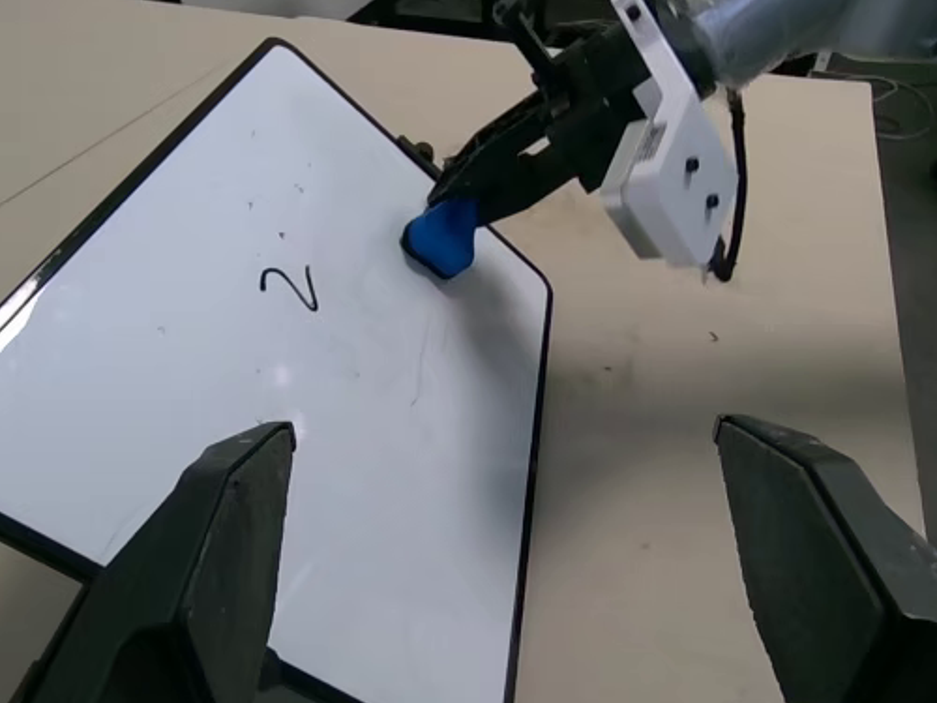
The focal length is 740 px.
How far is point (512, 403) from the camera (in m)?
0.34
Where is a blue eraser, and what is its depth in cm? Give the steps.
Location: (439, 239)
Endpoints: (404, 234), (473, 241)
Apparent size = √((473 - 404)² + (241 - 234)²) = 69 px
Real size ≈ 3.3 cm
Distance = focal length · real size / apparent size = 740 · 3.3 / 69 = 35.4 cm
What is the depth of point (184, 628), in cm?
7.7
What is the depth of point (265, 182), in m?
0.29
